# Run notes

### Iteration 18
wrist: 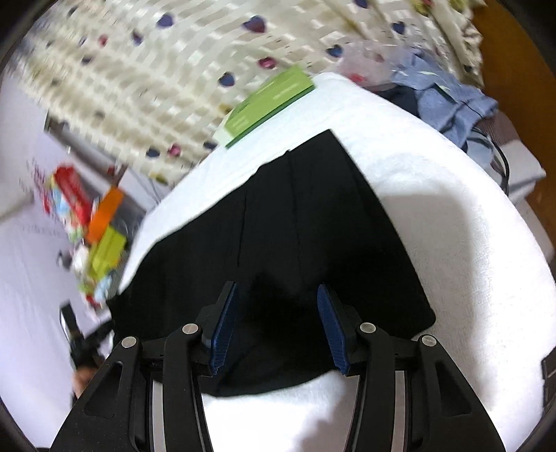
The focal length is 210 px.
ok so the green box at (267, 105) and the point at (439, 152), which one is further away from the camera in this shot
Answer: The green box at (267, 105)
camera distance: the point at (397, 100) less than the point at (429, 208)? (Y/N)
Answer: N
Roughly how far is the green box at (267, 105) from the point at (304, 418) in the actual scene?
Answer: 458 millimetres
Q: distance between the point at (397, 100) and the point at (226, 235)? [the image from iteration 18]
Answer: 429 millimetres
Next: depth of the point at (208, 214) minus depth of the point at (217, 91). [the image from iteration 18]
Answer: -207 millimetres

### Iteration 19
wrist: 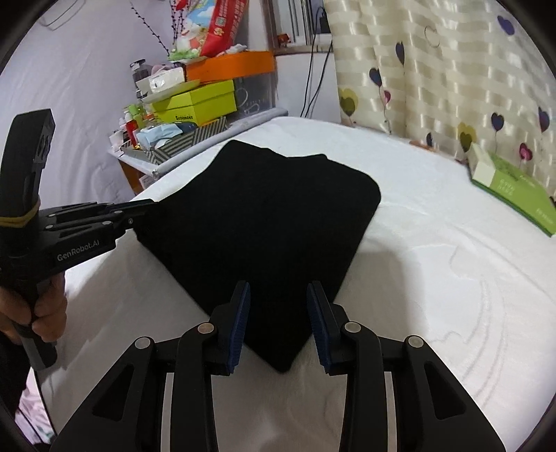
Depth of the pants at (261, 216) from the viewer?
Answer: 189 millimetres
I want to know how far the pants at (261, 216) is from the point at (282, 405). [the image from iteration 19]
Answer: 151 millimetres
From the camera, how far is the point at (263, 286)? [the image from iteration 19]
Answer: 149 millimetres
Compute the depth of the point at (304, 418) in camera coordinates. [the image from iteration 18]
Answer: 92 millimetres
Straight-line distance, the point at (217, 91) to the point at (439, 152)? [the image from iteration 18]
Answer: 579 millimetres
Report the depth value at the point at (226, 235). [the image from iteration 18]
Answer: 229 millimetres
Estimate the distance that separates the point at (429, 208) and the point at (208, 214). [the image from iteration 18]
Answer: 259 millimetres
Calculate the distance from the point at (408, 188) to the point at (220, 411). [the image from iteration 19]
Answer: 311 millimetres
